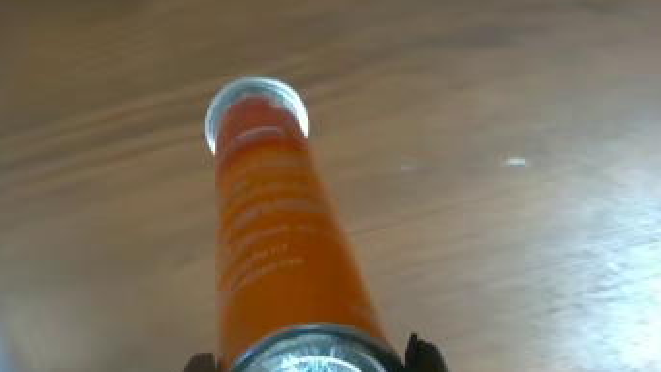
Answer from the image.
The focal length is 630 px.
* **the surface at (650, 248) depth from viewpoint (cm):** 34.0
* **depth to the surface at (188, 219) (cm):** 33.3
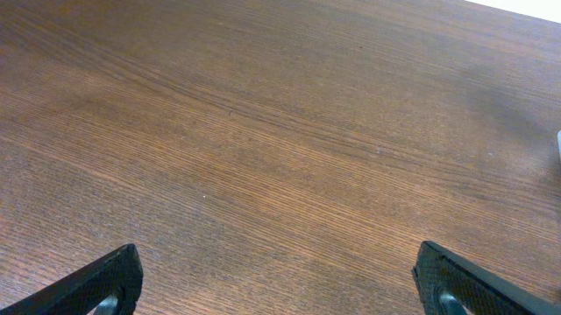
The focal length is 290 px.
* **the surface at (173, 266) depth from viewpoint (cm):** 19.2
* **depth to the surface at (397, 81) (cm):** 33.7
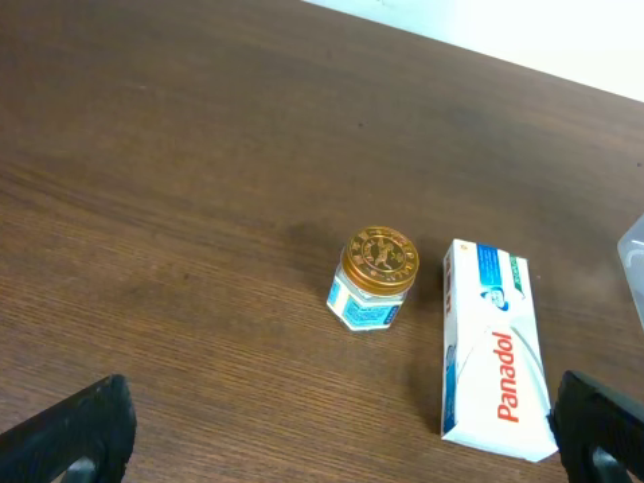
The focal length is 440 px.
* **the surface at (244, 409) depth from viewpoint (cm):** 21.4
* **depth to the surface at (266, 334) (cm):** 24.3
